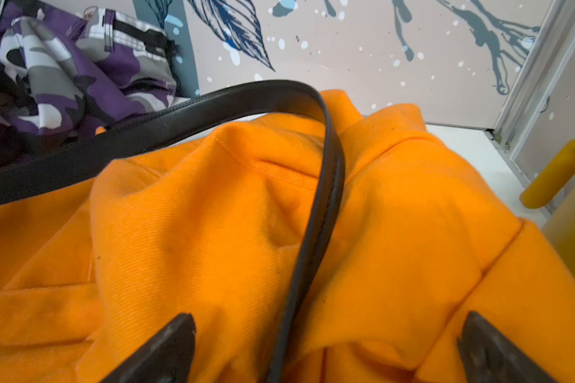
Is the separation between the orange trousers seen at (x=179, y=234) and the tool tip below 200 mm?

yes

